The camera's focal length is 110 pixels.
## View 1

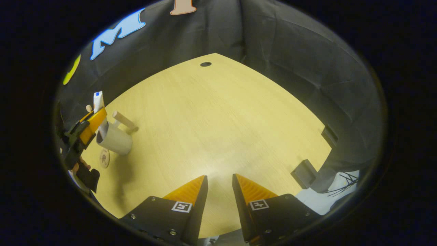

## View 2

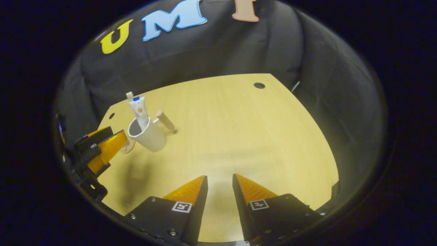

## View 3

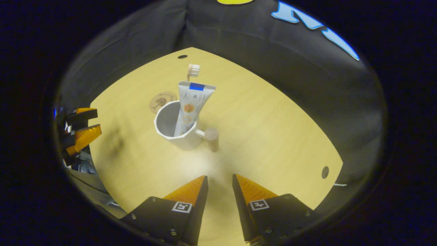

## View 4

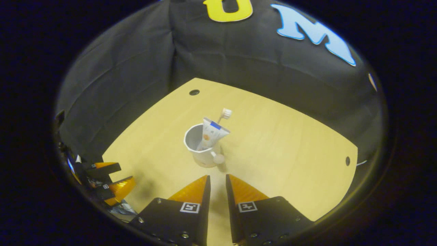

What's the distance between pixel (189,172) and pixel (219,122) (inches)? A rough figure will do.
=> About 9 inches.
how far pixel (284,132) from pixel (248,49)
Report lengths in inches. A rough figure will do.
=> About 18 inches.
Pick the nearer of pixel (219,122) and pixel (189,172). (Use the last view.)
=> Pixel (189,172).
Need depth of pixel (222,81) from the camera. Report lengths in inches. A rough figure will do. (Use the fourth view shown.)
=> About 25 inches.
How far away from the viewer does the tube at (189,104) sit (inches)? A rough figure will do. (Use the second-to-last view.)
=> About 5 inches.
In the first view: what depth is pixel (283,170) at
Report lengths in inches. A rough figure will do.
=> About 8 inches.
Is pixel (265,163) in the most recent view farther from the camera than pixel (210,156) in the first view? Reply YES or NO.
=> YES.
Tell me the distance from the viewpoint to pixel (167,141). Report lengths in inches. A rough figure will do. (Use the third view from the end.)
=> About 12 inches.
